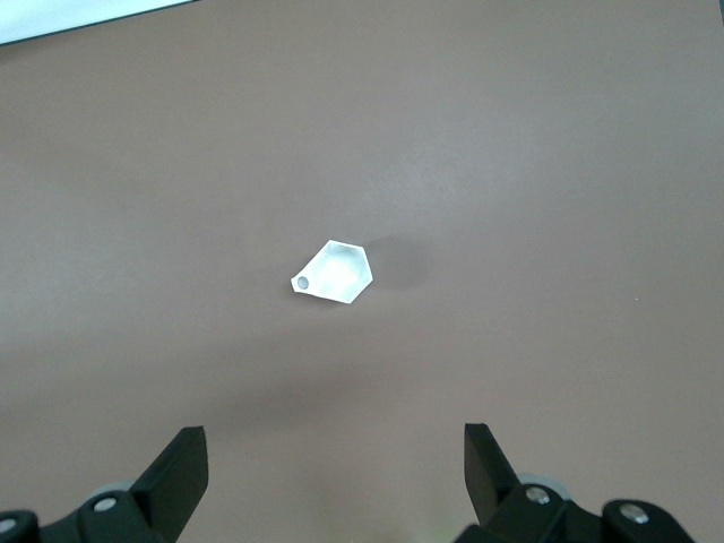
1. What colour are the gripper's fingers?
The gripper's fingers are black.
2. Where along the depth axis is the spot near 332,274, counting from the camera?
About 61.6 cm from the camera.
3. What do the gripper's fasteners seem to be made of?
Shiny metal
4. camera to point 566,197 distance pls
65.1 cm, roughly.
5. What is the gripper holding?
The gripper isn't holding anything; its jaws are open and empty.
